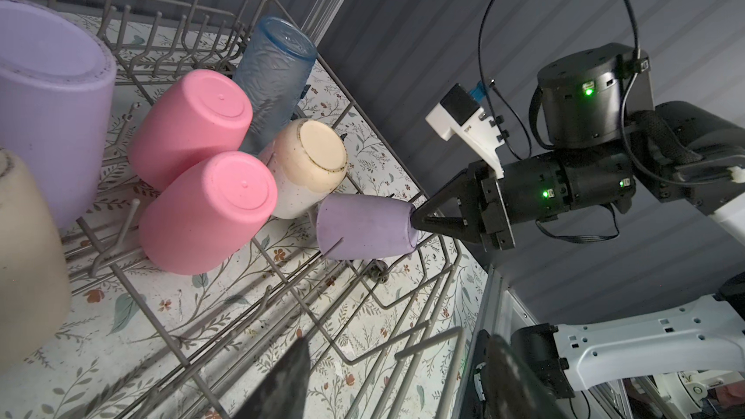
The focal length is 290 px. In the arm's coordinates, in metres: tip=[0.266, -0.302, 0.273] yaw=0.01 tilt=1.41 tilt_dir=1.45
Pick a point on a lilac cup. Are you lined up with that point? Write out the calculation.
Lilac cup: pixel (63, 75)
Where the gripper would land, going straight down: below the image
Gap right in the image ~ -0.165 m
Gap up in the image ~ 0.117 m
Image right, in the arm's axes = (cos(yaw), sin(yaw)) = (cos(0.01), sin(0.01)) = (1.000, 0.010)
Image up, in the arm's axes = (-sin(yaw), cos(yaw)) = (-0.010, 1.000)
Move = gap right * image right + gap up * image up = -0.165 * (1.000, 0.010) + 0.117 * (-0.010, 1.000) = (-0.166, 0.115) m
Goal = tip + move = (0.266, -0.302) + (-0.166, 0.115) = (0.100, -0.187) m
Distance to move = sqrt((-0.166)**2 + 0.115**2) = 0.202 m
Lined up (within 0.02 m)? 0.202 >= 0.02, so no
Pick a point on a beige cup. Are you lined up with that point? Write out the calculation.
Beige cup: pixel (306, 157)
Where the gripper would land, going straight down: below the image
Gap right in the image ~ -0.027 m
Gap up in the image ~ 0.221 m
Image right, in the arm's axes = (cos(yaw), sin(yaw)) = (cos(0.01), sin(0.01)) = (1.000, 0.010)
Image up, in the arm's axes = (-sin(yaw), cos(yaw)) = (-0.010, 1.000)
Move = gap right * image right + gap up * image up = -0.027 * (1.000, 0.010) + 0.221 * (-0.010, 1.000) = (-0.029, 0.221) m
Goal = tip + move = (0.266, -0.302) + (-0.029, 0.221) = (0.237, -0.081) m
Distance to move = sqrt((-0.029)**2 + 0.221**2) = 0.223 m
Lined up (within 0.02 m)? 0.223 >= 0.02, so no
